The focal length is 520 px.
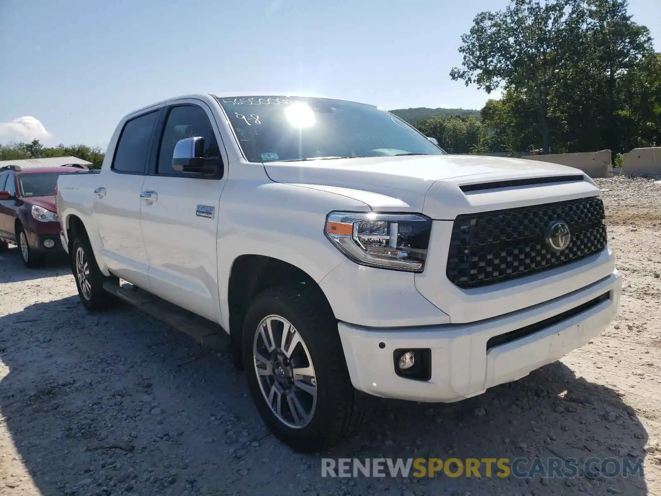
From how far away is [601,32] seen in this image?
39.3m

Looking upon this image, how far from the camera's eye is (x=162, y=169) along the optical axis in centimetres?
416

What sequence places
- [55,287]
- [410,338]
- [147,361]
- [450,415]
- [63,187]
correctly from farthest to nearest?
[55,287] > [63,187] > [147,361] > [450,415] > [410,338]

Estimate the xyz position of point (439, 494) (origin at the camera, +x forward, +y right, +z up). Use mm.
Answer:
(2549, 531, -1198)

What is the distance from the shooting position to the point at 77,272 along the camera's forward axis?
595 centimetres

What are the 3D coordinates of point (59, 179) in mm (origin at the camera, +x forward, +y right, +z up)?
(6207, -3211, 810)

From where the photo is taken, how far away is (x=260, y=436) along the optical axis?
3148mm

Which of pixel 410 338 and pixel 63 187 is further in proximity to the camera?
pixel 63 187

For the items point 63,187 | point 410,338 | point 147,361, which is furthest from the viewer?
point 63,187

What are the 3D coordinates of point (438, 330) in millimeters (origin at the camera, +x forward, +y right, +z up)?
(2295, 475, -361)

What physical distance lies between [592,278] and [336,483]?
1.78 meters

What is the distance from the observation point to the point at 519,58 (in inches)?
1636

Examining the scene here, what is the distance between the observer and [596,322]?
2908mm

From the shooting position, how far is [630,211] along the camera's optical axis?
11.2 meters

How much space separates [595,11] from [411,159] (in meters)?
44.9

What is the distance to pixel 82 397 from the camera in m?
3.76

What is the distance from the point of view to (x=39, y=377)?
4160 mm

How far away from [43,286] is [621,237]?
890 centimetres

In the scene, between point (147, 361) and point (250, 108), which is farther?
point (147, 361)

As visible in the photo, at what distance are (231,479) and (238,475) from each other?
0.15 feet

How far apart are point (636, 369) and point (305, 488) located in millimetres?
2537

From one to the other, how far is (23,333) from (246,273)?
11.1 feet

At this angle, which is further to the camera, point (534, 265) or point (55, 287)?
point (55, 287)
